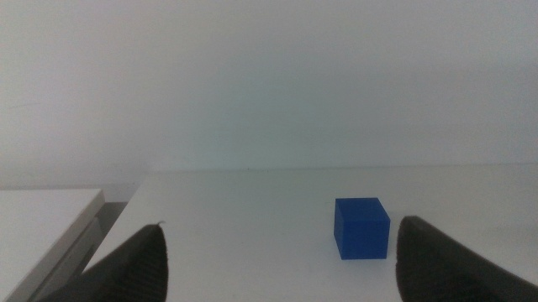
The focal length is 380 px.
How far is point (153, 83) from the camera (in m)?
0.604
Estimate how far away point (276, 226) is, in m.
0.498
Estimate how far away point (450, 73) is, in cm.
59.7
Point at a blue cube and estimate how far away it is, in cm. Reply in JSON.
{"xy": [362, 228], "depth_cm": 41.3}
